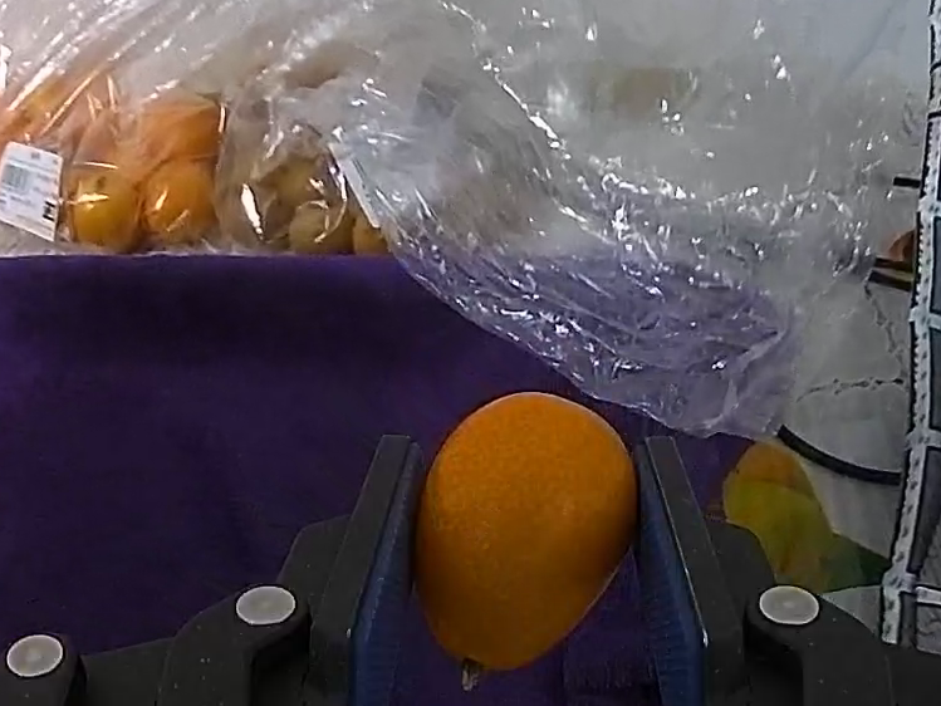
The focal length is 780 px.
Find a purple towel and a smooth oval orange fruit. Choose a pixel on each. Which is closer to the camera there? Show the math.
Purple towel: at (82, 447), depth ≈ 22.4 cm
Smooth oval orange fruit: at (528, 498), depth ≈ 9.9 cm
Comparison: 9.9 < 22.4
Closer to the camera: smooth oval orange fruit
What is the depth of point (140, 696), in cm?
6.2
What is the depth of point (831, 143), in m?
0.21
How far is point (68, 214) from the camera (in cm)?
28.3
